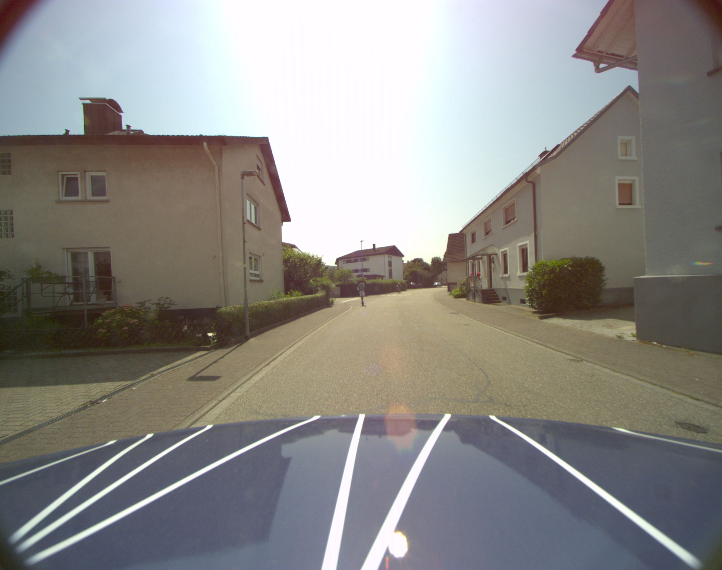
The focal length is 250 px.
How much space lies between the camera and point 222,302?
32.5 ft

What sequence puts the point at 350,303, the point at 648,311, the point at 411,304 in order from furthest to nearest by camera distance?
the point at 350,303
the point at 411,304
the point at 648,311

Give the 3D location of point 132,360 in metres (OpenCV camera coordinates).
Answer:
(-5.45, 1.72, 6.00)

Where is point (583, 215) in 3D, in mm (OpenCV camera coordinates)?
(9473, -3110, 10880)

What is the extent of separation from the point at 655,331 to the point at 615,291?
25.1ft

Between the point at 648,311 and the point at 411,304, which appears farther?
the point at 411,304

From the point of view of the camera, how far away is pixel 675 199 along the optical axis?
4939mm

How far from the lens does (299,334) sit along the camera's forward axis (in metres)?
8.68

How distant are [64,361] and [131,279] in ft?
13.3

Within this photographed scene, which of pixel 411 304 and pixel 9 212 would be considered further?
pixel 411 304

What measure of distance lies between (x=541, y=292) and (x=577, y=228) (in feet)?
12.5

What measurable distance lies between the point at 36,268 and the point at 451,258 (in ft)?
124

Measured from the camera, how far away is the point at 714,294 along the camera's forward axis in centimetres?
447

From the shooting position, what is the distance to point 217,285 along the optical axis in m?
9.33

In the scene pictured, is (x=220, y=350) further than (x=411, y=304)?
No

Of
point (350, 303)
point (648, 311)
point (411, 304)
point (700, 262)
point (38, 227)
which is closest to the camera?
point (700, 262)

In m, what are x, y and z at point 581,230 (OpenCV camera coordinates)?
(9.36, -2.47, 10.85)

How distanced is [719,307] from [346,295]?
104ft

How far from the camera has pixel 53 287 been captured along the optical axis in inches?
305

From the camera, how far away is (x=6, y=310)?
24.6 feet

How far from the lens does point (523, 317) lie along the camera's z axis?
1010 centimetres

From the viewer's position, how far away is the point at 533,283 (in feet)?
33.5

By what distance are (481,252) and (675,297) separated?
11392 millimetres
